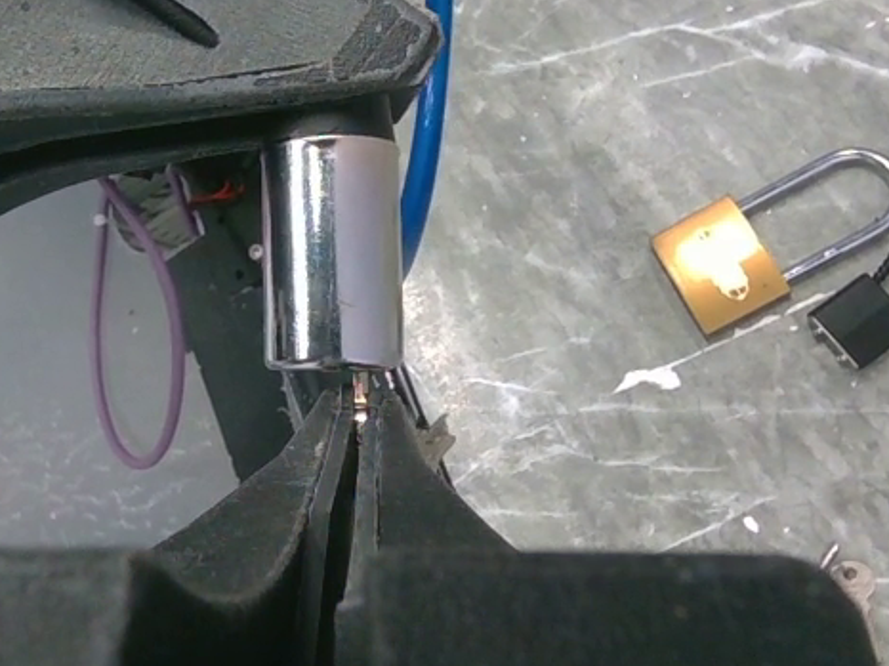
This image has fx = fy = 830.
Question: To crop this photo so the brass padlock stays in but the chrome cylinder at <329, 249> is cut off, which side should I trim from, right or left?
A. right
B. left
Answer: B

Question: To nest the brass padlock onto the key at <361, 395>, which horizontal direction must the brass padlock move as the camera sees it: left or right?
A. left
B. right
Answer: A

Question: Which would a tape measure from the camera show a smaller reading for, the key at <361, 395> or the brass padlock?
A. the key
B. the brass padlock
Answer: A

